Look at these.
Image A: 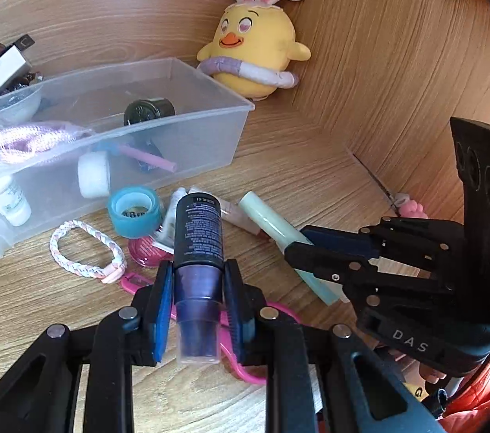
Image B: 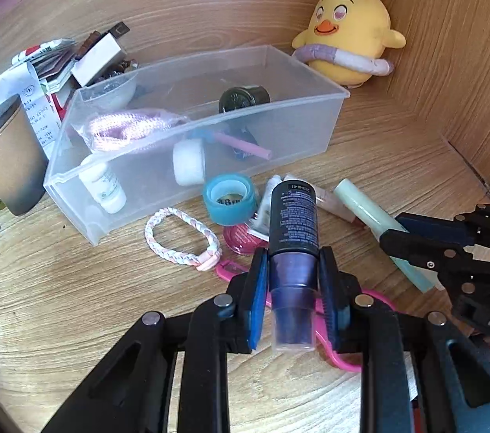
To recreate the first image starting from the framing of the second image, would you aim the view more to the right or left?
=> right
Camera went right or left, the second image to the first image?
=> right
